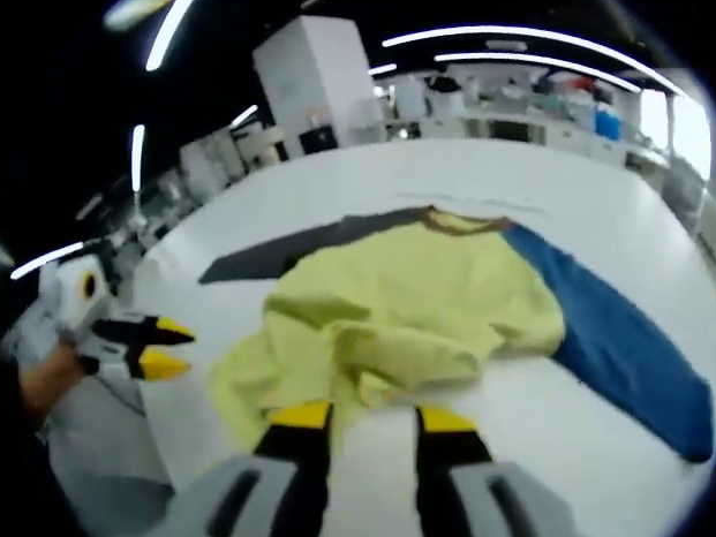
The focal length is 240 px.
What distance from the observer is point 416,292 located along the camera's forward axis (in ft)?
0.79

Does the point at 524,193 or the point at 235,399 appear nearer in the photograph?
the point at 235,399

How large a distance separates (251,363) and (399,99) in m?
2.54

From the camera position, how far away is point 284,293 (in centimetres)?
26.9

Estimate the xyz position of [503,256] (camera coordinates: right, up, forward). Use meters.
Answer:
(0.165, 0.018, 0.242)

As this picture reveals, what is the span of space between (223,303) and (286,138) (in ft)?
10.38

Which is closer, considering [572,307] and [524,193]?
[572,307]

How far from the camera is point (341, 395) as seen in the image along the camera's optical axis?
0.549 feet

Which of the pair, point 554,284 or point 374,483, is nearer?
point 374,483

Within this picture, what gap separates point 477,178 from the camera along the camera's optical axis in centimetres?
45.0

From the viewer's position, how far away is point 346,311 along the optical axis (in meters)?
0.22

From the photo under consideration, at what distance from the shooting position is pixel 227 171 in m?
4.97

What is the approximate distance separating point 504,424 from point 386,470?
0.09 meters

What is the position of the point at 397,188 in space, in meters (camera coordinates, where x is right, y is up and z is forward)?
(0.082, 0.172, 0.494)

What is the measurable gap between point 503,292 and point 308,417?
0.20 m

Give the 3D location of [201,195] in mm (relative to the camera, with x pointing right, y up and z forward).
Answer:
(-3610, 1784, 4583)

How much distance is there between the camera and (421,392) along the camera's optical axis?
6.21 inches

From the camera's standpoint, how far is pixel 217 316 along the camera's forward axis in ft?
1.04

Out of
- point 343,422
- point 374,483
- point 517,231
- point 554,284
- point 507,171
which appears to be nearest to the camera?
point 374,483

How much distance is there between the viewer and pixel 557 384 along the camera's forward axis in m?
0.12

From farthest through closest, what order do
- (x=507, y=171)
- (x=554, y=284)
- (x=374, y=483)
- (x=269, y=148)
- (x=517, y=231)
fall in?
1. (x=269, y=148)
2. (x=507, y=171)
3. (x=517, y=231)
4. (x=554, y=284)
5. (x=374, y=483)

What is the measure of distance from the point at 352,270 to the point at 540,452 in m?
0.27

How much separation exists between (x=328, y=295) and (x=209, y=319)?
220 millimetres
